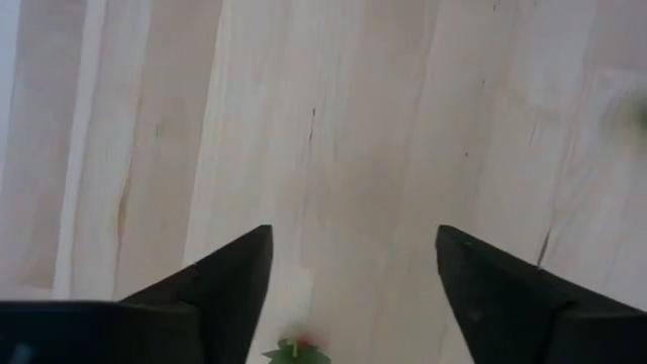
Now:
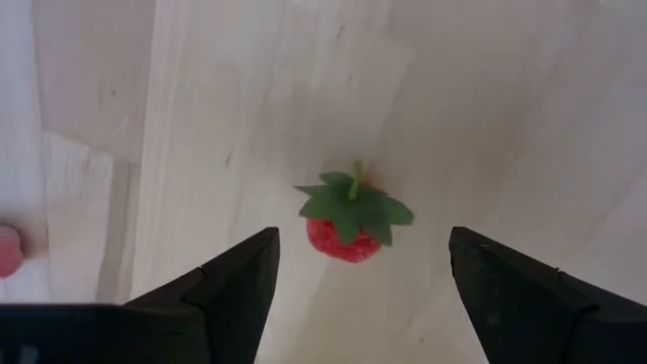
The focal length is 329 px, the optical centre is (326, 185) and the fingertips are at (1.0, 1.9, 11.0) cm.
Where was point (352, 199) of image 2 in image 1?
[295, 356]
